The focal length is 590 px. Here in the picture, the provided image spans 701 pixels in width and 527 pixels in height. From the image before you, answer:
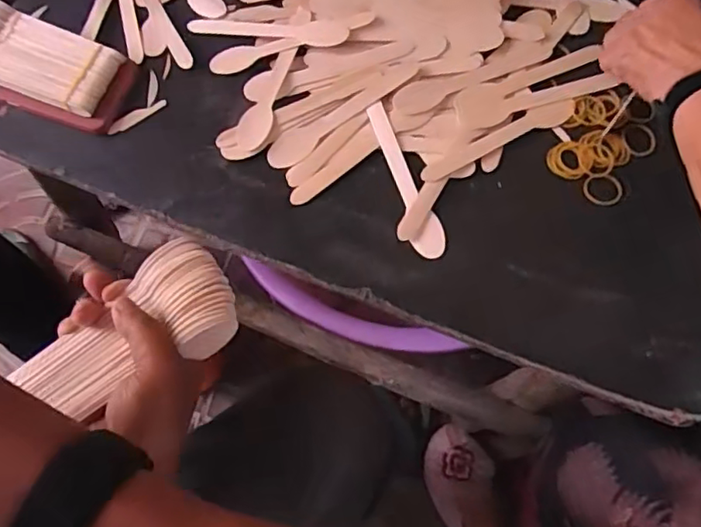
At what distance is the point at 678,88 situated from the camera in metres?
0.436

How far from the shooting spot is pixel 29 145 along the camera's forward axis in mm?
519

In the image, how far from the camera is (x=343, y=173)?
1.661 ft

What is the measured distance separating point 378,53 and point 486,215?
0.179m

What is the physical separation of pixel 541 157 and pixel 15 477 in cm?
45.7

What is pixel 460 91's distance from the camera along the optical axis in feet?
1.753

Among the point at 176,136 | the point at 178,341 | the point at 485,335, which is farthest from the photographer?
the point at 176,136

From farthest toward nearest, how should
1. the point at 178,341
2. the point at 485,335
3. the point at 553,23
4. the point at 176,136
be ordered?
1. the point at 553,23
2. the point at 176,136
3. the point at 485,335
4. the point at 178,341

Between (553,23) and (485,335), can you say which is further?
(553,23)

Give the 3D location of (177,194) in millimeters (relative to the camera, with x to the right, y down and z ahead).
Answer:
(-151, -60, 500)

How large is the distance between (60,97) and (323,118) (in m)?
0.239

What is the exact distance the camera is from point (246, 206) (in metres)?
0.499

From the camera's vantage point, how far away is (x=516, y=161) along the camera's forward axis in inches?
20.55

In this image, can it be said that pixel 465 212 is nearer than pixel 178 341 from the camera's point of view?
No

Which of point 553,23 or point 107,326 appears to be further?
point 553,23

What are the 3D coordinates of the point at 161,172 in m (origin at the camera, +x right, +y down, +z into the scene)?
(-0.168, -0.081, 0.507)

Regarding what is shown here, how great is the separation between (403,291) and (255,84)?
235 millimetres

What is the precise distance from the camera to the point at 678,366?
1.548 feet

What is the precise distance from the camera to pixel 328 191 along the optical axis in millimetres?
501

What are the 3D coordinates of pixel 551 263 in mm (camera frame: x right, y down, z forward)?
(158, -2, 496)

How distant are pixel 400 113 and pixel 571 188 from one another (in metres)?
0.157

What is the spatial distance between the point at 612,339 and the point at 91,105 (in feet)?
1.568

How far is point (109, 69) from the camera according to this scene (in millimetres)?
526
